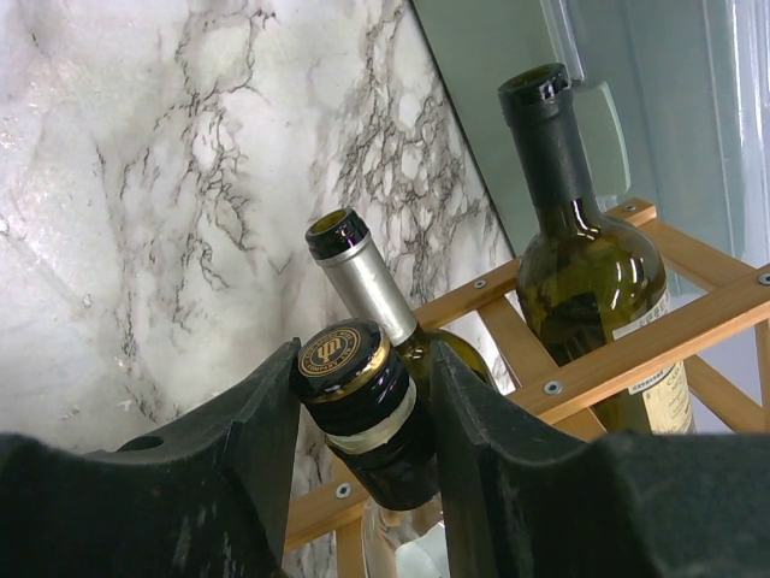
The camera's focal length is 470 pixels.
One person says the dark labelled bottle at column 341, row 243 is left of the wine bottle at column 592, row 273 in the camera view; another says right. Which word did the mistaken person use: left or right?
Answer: right
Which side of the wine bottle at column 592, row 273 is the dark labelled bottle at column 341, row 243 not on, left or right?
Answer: right
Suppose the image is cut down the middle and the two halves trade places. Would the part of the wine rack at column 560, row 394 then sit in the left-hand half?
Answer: yes
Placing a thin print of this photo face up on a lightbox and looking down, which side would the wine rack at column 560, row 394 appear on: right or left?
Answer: right
